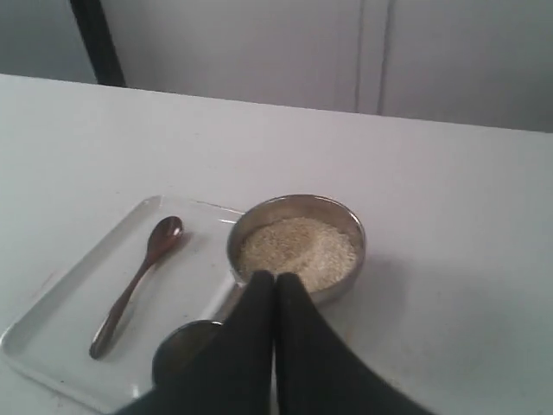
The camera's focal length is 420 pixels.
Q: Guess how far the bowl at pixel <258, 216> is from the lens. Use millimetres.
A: It's roughly 457 millimetres from the lens.
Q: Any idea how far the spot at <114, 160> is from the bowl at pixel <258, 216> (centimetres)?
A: About 34.7 centimetres apart.
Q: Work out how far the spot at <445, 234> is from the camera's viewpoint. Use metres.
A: 0.507 metres or so.
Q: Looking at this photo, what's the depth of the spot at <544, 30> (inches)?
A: Depth: 32.3 inches.
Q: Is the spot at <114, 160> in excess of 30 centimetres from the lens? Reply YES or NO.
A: YES
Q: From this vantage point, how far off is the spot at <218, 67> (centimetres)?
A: 109.6 centimetres or so.
